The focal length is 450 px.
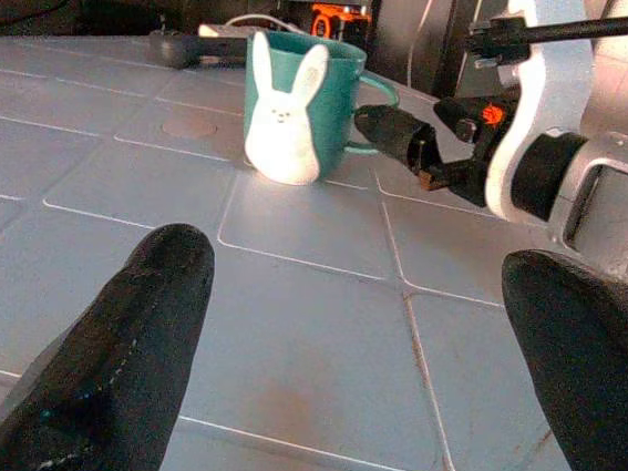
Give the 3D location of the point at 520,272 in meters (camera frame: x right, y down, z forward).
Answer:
(0.043, 0.008, 0.093)

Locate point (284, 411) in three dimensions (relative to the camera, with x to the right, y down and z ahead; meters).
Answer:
(-0.011, 0.066, 0.169)

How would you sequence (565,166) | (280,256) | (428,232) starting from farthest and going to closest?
(428,232), (280,256), (565,166)

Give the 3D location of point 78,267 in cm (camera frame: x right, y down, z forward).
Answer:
(-11.4, 1.6, 22.1)

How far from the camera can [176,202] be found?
28.5cm

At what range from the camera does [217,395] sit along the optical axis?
6.74 inches

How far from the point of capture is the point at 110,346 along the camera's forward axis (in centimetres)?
6.2

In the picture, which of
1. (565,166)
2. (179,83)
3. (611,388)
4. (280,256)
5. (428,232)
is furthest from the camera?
(179,83)

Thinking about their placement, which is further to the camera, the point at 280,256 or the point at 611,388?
the point at 280,256

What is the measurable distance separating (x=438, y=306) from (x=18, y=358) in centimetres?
18.7

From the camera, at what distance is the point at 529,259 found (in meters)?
0.091

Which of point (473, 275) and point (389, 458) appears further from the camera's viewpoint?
point (473, 275)

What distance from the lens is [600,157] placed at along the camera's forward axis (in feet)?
0.612

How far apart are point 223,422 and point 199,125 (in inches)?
11.56

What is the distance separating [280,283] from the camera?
233 millimetres

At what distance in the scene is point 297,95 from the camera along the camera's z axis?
11.04 inches

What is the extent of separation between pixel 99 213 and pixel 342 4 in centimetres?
75.2

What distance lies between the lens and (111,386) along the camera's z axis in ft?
0.191

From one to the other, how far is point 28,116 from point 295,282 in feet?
0.927

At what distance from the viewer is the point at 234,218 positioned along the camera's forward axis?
10.96 inches

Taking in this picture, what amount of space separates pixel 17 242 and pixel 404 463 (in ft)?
0.696

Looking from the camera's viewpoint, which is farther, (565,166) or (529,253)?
(565,166)
